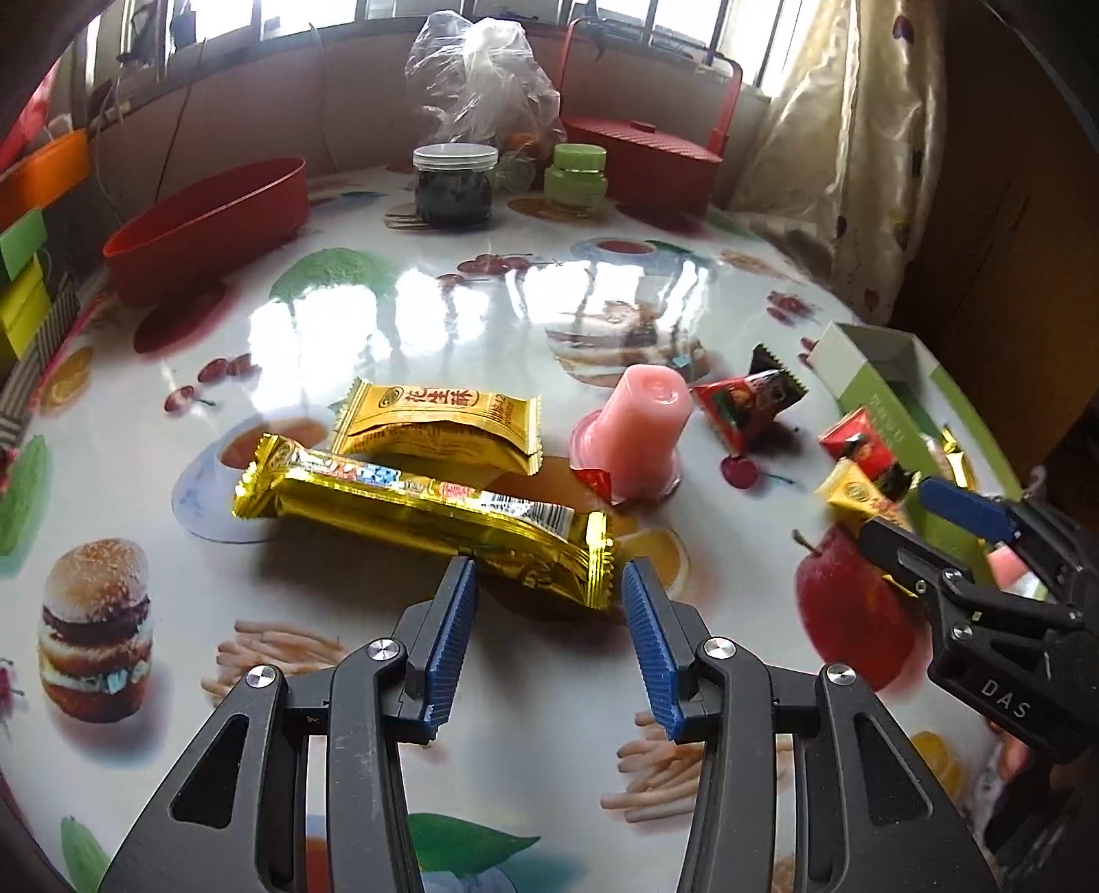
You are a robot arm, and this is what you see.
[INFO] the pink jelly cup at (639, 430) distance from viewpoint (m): 0.139
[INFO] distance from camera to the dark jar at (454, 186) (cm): 27.4
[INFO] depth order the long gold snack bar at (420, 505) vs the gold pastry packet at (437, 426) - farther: gold pastry packet
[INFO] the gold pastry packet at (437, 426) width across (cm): 2.7
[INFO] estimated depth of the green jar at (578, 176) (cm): 31.5
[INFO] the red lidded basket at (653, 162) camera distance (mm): 350
